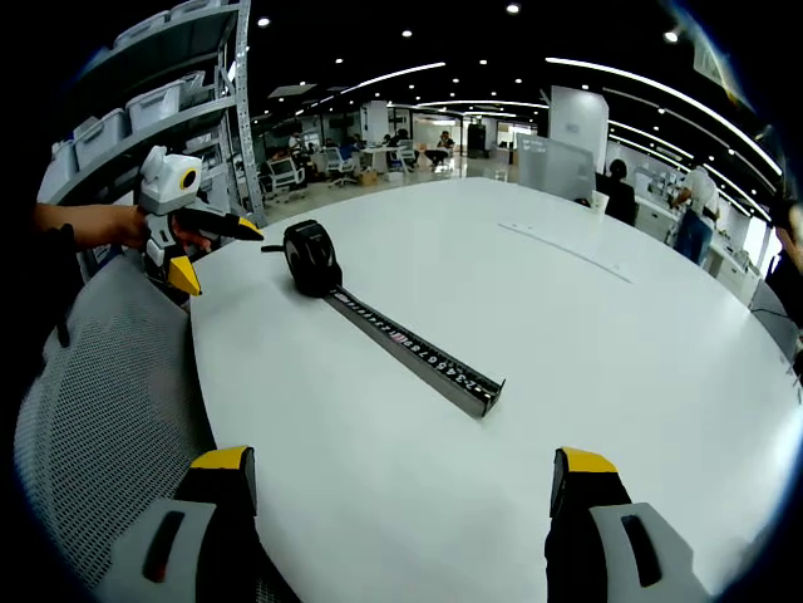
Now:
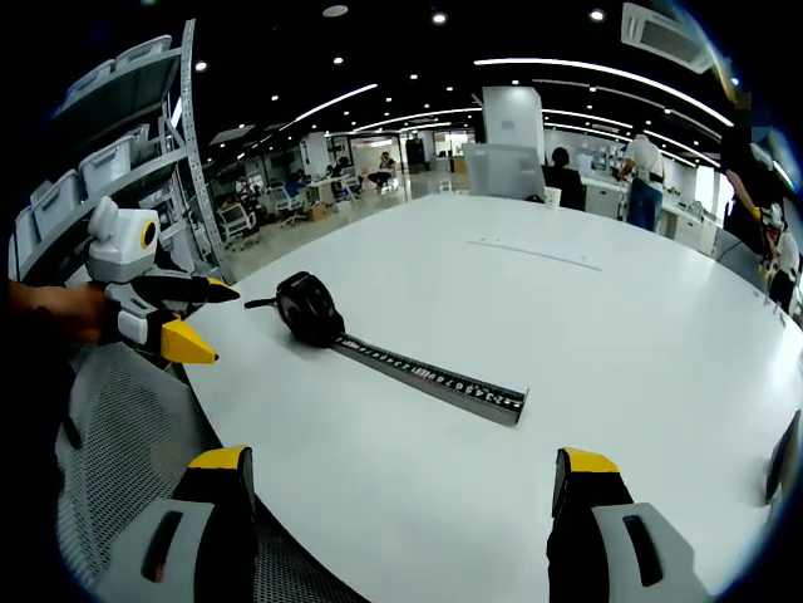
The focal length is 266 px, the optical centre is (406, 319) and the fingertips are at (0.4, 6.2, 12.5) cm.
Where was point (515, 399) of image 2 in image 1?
[487, 389]
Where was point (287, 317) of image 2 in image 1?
[290, 262]
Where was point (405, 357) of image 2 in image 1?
[389, 319]
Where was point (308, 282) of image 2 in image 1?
[312, 229]
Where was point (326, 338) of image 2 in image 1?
[322, 288]
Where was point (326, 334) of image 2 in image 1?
[323, 285]
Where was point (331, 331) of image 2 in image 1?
[329, 282]
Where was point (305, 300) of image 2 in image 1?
[305, 247]
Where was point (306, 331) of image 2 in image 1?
[304, 277]
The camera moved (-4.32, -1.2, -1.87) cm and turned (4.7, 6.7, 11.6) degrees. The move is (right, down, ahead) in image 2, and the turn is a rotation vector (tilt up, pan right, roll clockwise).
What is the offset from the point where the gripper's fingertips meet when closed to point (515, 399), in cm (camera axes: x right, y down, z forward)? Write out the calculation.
In image 1: (487, 389)
Lens distortion: too large to triangulate
Depth by eye ≈ 20.7 cm
Right of the camera ≈ 9.3 cm
Down from the camera ≈ 6.9 cm
From the fingertips = (right, down, depth) - fingertips = (9.3, 6.9, 20.7) - (0.4, 6.2, 12.5) = (8.9, 0.7, 8.2) cm
Would the fingertips close on that exact spot? no
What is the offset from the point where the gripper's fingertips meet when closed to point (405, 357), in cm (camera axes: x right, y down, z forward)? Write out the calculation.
In image 1: (389, 319)
Lens distortion: small
Without the rotation = (389, 319) rotated by (-4.7, -6.7, -11.6) degrees = (360, 348)
Parallax in x = 360 - 405 = -45 px
Pixels from centre = 360 - 406 = -46 px
Depth = (focal length × move right - pixels from centre × move ahead) / parallax = (266 × (-4.32) - (-46) × (-1.87)) / (-45) = (-1149.12 - 86.02) / (-45) = -1235.14 / (-45) = 27.4 cm
Right of the camera = (x - centre x) × depth / focal length = (405 - 406) × 27.4 / 266 = -0.1 cm
Down from the camera = (y - centre y) × depth / focal length = (357 - 319) × 27.4 / 266 = 3.9 cm
From the fingertips = (right, down, depth) - fingertips = (-0.1, 3.9, 27.4) - (0.4, 6.2, 12.5) = (-0.5, -2.3, 14.9) cm
Would the fingertips close on that exact spot? no
